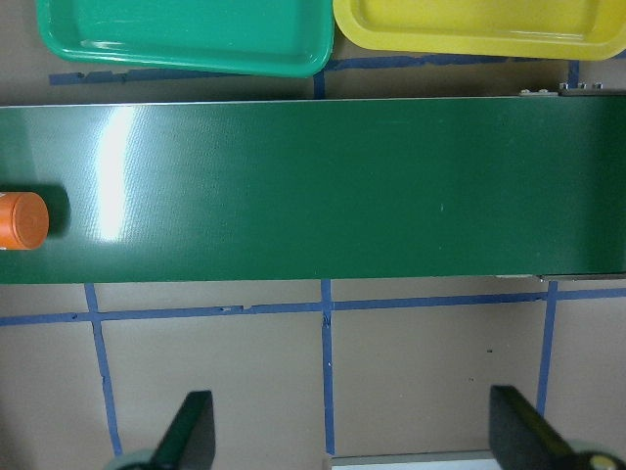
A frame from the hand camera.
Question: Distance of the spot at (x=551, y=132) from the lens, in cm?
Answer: 37.0cm, roughly.

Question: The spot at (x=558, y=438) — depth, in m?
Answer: It's 0.114m away.

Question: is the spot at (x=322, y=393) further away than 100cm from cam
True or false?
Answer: False.

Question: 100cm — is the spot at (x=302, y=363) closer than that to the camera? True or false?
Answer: True.

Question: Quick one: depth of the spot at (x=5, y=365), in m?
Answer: The spot at (x=5, y=365) sits about 0.498m away.

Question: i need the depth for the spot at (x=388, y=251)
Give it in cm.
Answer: It's 39.3cm away.

